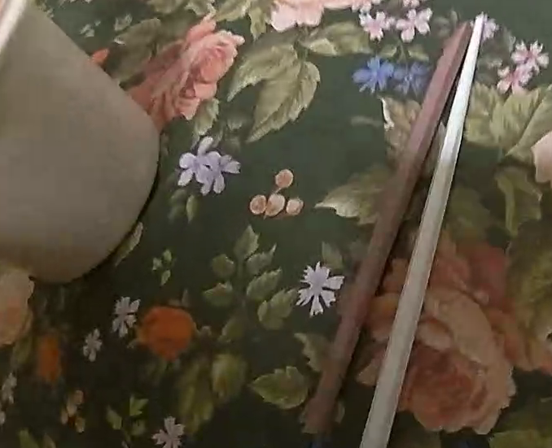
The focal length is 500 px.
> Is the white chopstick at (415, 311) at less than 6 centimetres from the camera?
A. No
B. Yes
A. No
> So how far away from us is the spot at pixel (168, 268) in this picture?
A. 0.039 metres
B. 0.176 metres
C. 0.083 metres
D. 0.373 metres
B. 0.176 metres
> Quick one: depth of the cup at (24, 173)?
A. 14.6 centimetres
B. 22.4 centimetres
A. 14.6 centimetres
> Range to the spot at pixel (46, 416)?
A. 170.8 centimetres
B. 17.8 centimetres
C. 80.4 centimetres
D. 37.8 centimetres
B. 17.8 centimetres
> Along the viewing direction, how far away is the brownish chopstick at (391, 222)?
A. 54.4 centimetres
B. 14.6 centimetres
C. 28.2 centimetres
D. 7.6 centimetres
B. 14.6 centimetres
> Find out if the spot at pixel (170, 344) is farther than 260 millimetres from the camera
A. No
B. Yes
A. No
